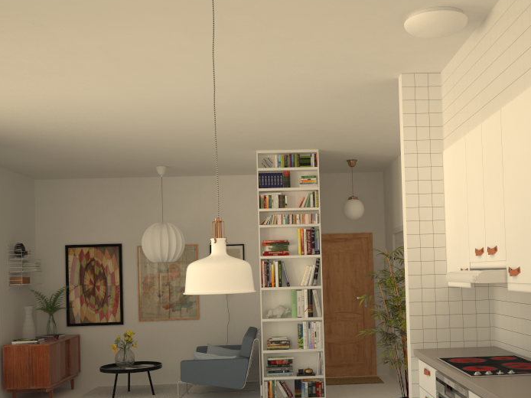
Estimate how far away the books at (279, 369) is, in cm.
779.3
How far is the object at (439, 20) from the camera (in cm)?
378.3
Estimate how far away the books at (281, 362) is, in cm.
779.8
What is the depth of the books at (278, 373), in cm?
780.8
